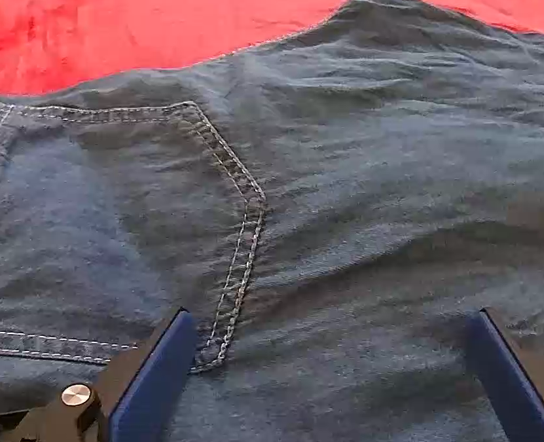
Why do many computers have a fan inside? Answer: The fan moves air through the computer to keep its parts from overheating.
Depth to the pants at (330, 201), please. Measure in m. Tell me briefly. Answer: The scene depth at the pants at (330, 201) is 0.136 m.
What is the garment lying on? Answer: It appears to be lying on a bright red cloth.
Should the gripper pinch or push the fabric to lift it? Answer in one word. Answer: Pinch
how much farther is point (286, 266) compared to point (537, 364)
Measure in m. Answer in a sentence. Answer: The difference in camera distance, point (286, 266) minus point (537, 364), is 0.049 m.
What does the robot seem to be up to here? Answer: Handling a piece of clothing
